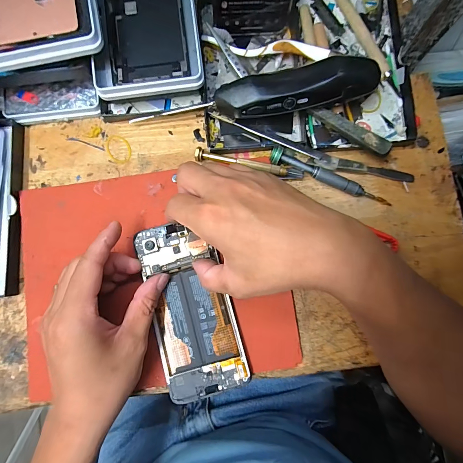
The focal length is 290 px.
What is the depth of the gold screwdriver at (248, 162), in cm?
28.1
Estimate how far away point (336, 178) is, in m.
0.271
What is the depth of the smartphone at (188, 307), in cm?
26.3
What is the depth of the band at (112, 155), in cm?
29.9
